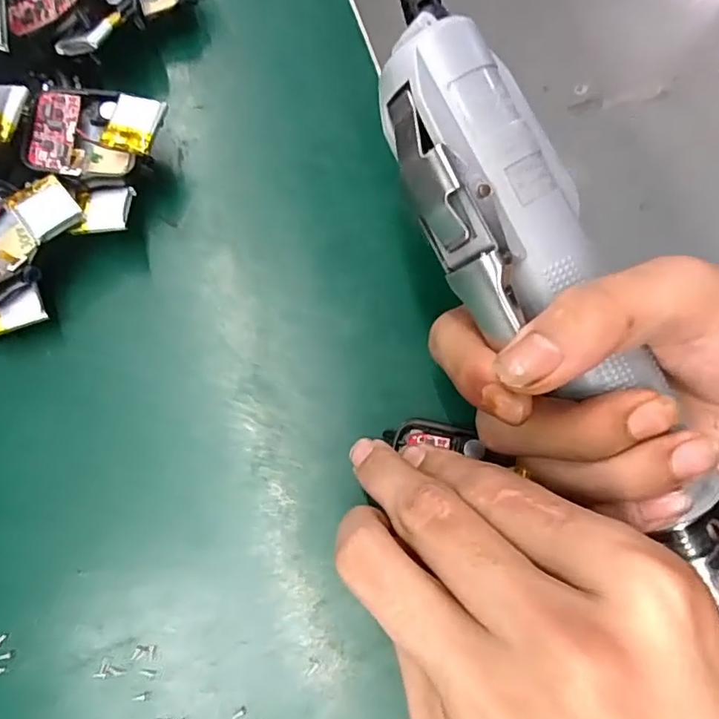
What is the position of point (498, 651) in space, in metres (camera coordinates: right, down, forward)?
(0.029, 0.060, 0.114)

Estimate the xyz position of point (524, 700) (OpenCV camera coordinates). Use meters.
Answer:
(0.032, 0.066, 0.108)

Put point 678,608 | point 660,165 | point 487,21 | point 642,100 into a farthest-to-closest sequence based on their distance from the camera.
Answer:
point 487,21, point 642,100, point 660,165, point 678,608

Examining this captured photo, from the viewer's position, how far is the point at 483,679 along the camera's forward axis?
113 millimetres

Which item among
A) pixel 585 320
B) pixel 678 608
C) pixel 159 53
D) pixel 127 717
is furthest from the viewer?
pixel 159 53

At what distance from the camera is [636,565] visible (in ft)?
0.366

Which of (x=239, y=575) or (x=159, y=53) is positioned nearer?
(x=239, y=575)

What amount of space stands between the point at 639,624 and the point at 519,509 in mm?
34

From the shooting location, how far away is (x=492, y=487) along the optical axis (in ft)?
0.465

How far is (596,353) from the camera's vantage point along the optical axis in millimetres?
138

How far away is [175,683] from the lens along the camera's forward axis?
6.62 inches

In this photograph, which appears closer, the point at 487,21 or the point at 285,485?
the point at 285,485

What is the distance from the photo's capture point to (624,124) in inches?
46.45

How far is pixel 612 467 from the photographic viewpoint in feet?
0.496

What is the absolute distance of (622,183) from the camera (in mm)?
1028

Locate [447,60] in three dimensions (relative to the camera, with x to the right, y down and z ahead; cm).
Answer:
(2.4, -8.0, 15.1)

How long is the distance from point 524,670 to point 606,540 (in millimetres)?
32

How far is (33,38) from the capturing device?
0.211 m

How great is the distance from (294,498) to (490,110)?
13.4 centimetres

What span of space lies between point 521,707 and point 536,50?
1506mm

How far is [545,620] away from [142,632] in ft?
0.421

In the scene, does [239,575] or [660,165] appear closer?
[239,575]

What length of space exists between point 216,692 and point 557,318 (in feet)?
0.490
